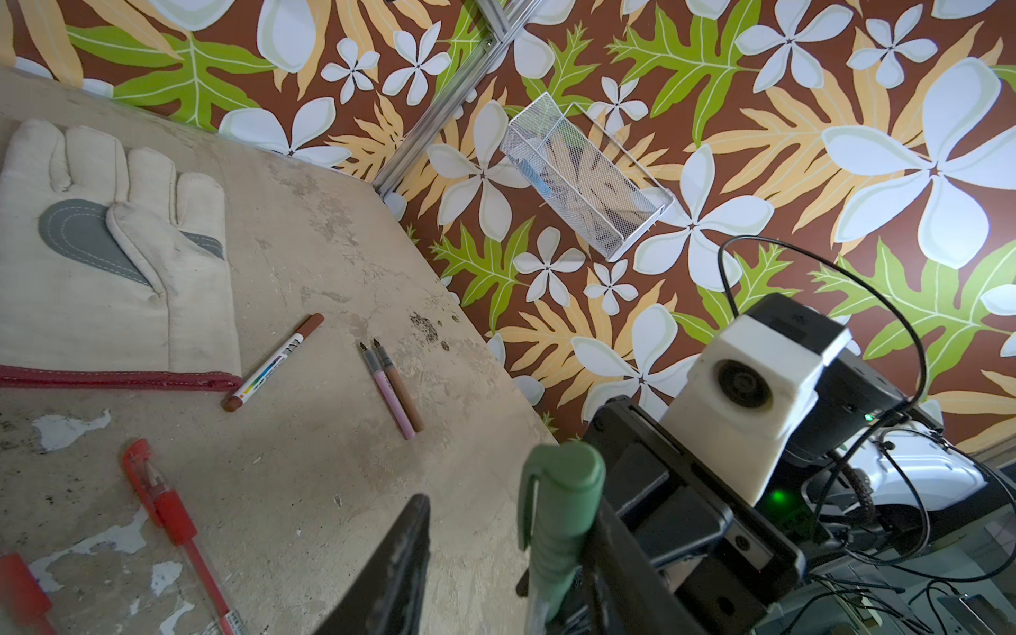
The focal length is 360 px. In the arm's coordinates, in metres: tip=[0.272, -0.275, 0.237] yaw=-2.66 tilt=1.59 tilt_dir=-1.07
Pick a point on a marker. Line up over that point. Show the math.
Marker: pixel (275, 362)
Going straight down, the gripper lands: below the picture
Gap right in the picture ≈ -0.083 m
Gap up in the picture ≈ 0.207 m
Picture right, in the arm's axes = (cos(yaw), sin(yaw)) = (cos(-2.66), sin(-2.66)) = (-0.886, -0.463)
Picture up, in the arm's axes = (-sin(yaw), cos(yaw)) = (0.463, -0.886)
Move = gap right * picture right + gap up * picture up = -0.083 * (-0.886, -0.463) + 0.207 * (0.463, -0.886) = (0.169, -0.145) m
New position = tip + move = (0.272, -0.275) + (0.169, -0.145) = (0.441, -0.420) m
Distance to move = sqrt(0.169^2 + (-0.145)^2) = 0.223 m
Lined up before moving (within 0.02 m)? 0.223 >= 0.02, so no
